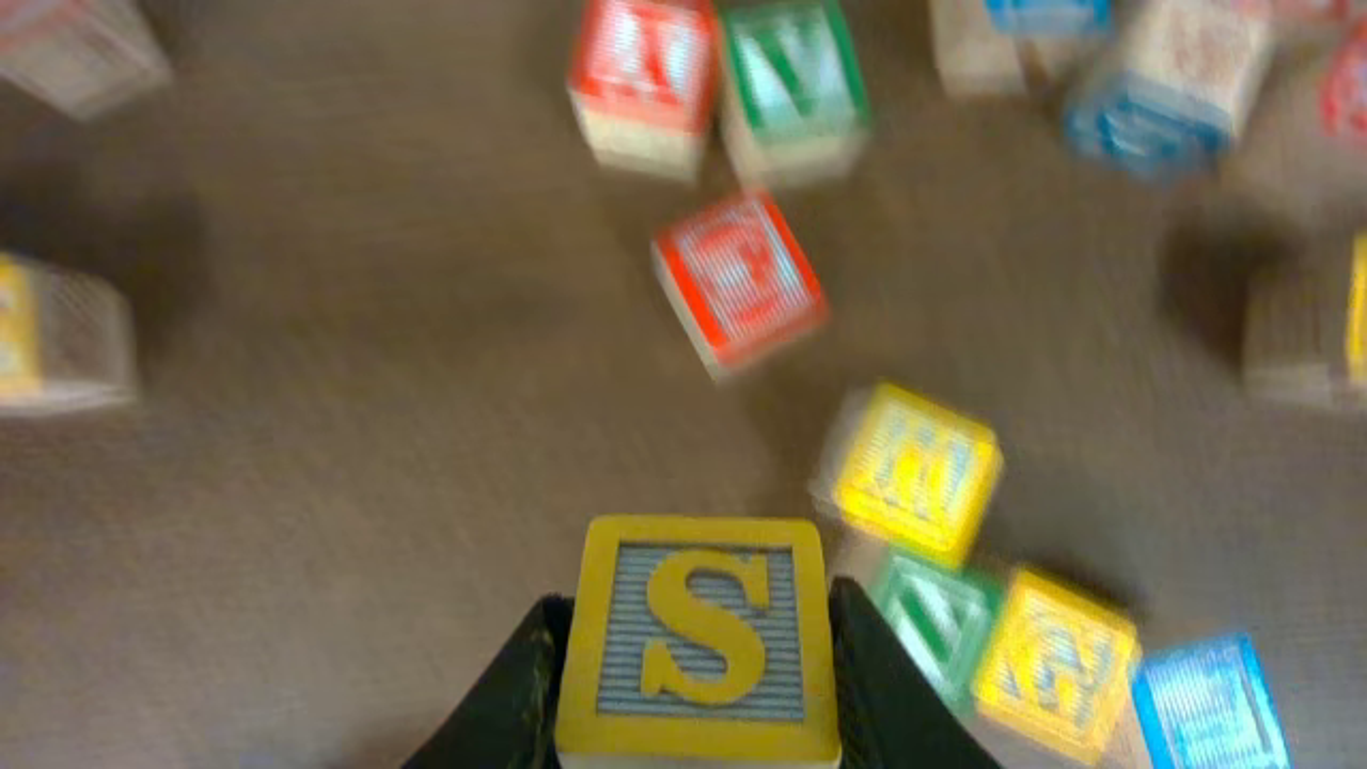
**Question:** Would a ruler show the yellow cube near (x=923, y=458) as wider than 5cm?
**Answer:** No

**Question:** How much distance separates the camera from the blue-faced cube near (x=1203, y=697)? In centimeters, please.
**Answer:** 15.5cm

